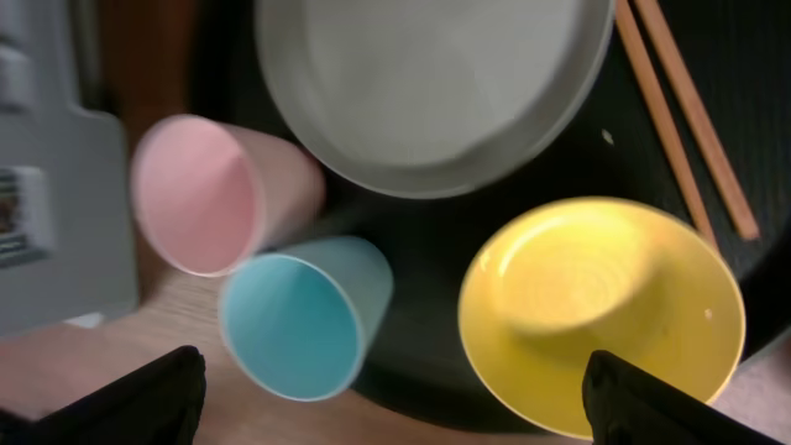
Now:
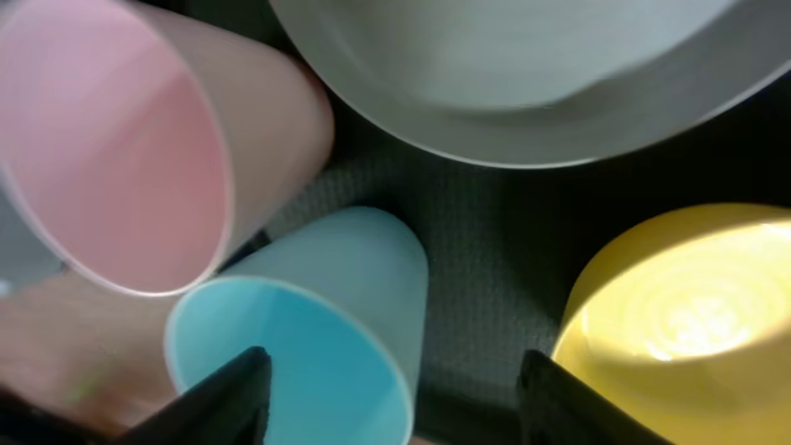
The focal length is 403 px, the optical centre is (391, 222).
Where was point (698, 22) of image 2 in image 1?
[524, 105]
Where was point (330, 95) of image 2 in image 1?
[320, 165]
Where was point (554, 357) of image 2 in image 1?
[459, 311]
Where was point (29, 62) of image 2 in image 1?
[160, 155]
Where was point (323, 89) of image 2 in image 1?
[315, 162]
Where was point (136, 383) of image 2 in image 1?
hidden
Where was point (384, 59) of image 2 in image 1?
[351, 141]
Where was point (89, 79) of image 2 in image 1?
[184, 162]
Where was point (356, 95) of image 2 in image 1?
[333, 163]
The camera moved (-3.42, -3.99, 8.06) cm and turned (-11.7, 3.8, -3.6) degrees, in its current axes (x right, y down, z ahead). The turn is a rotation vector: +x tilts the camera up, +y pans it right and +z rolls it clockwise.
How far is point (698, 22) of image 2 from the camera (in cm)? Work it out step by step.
Match in image 1: (524, 105)
Lens distortion: small
Without the rotation = (524, 105) rotated by (11.7, -3.8, 3.6) degrees = (515, 21)
Disparity in x = 515 − 698 = -183 px
Pixels from centre = 515 − 391 = 124 px
Depth = (focal length × move right − pixels from centre × move ahead) ÷ disparity = (403 × (-3.42) − 124 × 8.06) ÷ (-183) = (-1378.26 − 999.44) ÷ (-183) = -2377.7 ÷ (-183) = 13.0 cm
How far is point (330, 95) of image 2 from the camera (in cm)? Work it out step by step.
Match in image 1: (320, 165)
Lens distortion: small
Without the rotation = (320, 165) rotated by (11.7, -3.8, 3.6) degrees = (294, 70)
Disparity in x = 294 − 330 = -36 px
Pixels from centre = 294 − 391 = -97 px
Depth = (focal length × move right − pixels from centre × move ahead) ÷ disparity = (403 × (-3.42) − (-97) × 8.06) ÷ (-36) = (-1378.26 − (-781.82)) ÷ (-36) = -596.44 ÷ (-36) = 16.6 cm
